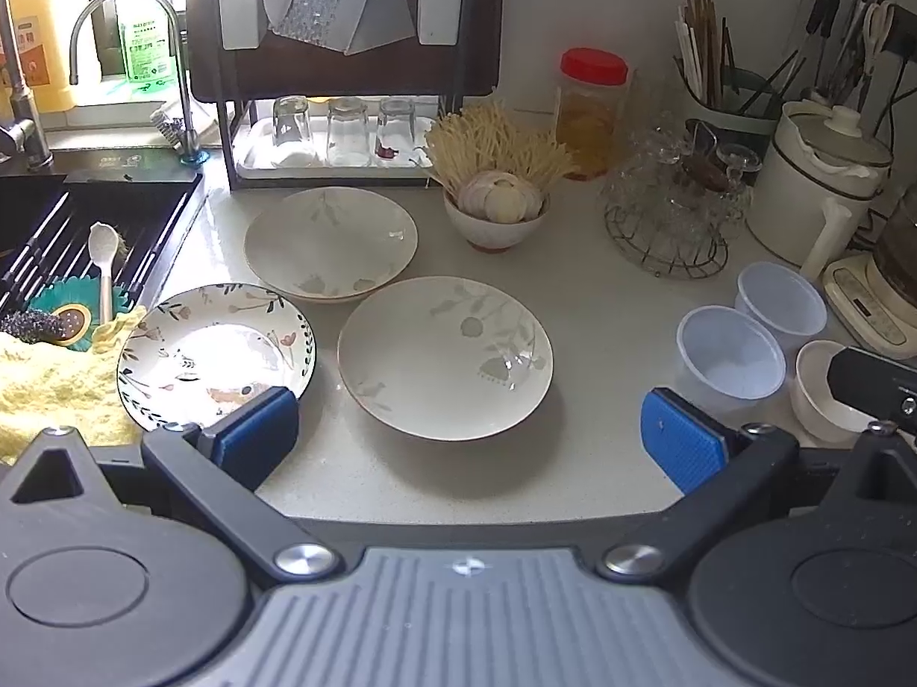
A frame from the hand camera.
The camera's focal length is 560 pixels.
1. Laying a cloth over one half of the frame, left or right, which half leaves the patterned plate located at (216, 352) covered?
left
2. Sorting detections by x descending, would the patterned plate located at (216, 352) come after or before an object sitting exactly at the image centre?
after
